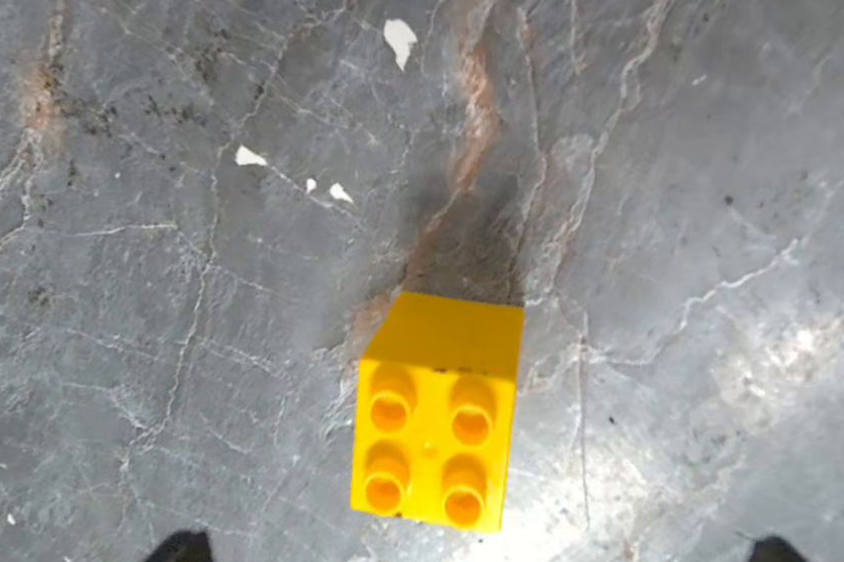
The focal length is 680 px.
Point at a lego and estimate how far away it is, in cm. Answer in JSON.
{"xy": [444, 353], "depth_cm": 14.3}
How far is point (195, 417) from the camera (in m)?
0.19
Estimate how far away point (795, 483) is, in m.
0.17
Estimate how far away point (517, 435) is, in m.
0.18
